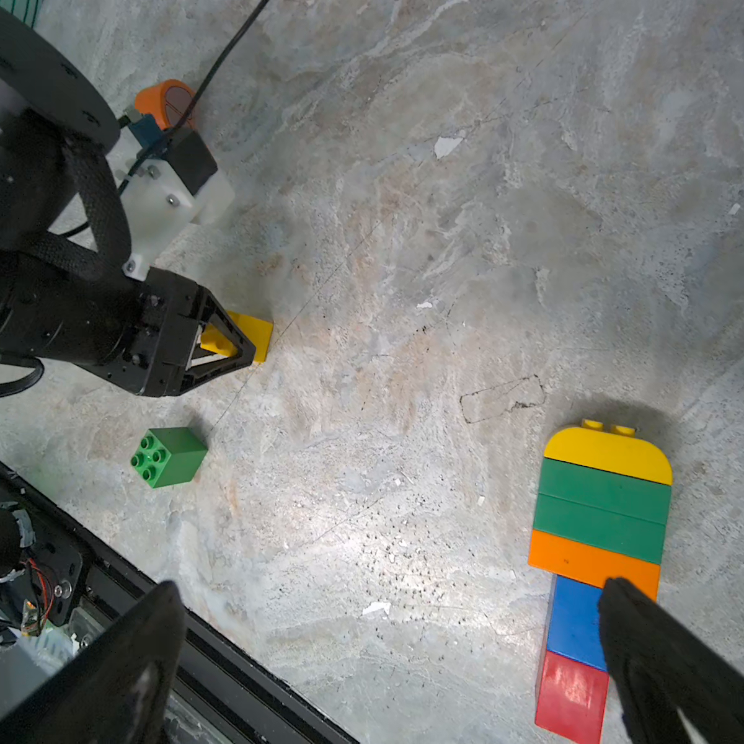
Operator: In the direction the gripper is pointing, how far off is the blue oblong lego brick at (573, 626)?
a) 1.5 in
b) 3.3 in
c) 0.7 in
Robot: b) 3.3 in
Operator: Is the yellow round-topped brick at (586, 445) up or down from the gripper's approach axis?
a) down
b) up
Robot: a) down
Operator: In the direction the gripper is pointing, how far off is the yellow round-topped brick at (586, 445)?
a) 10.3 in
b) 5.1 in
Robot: b) 5.1 in
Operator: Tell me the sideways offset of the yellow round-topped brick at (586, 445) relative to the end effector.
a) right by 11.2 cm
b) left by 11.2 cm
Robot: a) right by 11.2 cm
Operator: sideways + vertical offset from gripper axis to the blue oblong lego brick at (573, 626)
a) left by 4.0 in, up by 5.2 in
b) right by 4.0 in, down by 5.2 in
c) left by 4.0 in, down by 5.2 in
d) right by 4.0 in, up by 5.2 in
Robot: b) right by 4.0 in, down by 5.2 in
